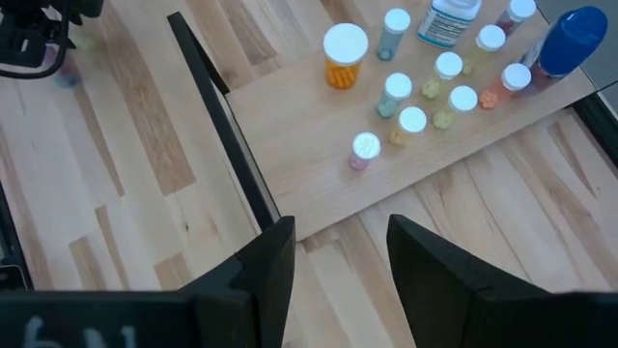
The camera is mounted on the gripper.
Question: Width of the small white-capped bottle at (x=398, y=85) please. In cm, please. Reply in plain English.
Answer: Looks like 2.3 cm.

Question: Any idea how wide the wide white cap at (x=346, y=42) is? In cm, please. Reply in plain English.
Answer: I'd say 4.5 cm.

